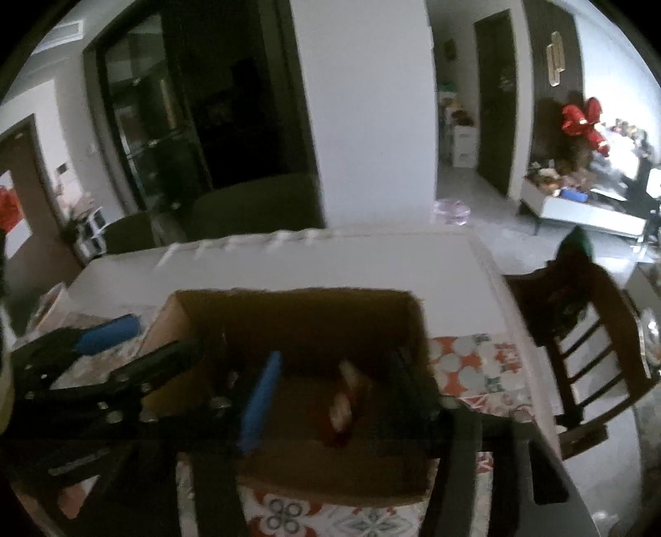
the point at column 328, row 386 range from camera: 27.0 cm
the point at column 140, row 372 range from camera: 9.0 cm
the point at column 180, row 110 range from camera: 104.4 cm
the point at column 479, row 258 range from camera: 42.6 cm
